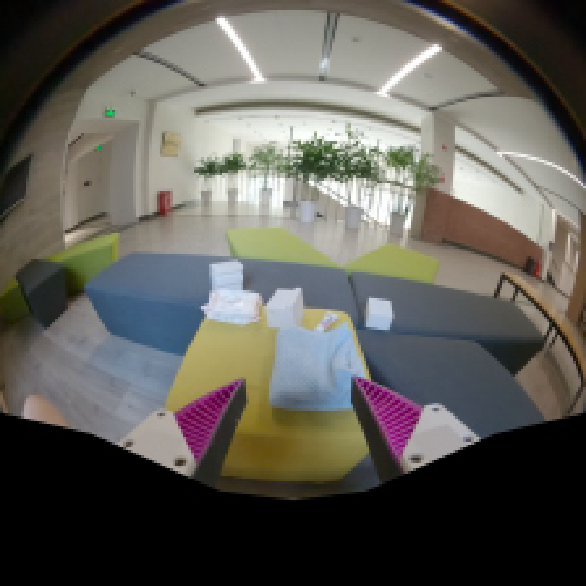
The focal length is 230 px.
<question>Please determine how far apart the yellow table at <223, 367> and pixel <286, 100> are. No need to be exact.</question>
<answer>6.6 metres</answer>
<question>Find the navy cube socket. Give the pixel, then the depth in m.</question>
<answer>not found</answer>
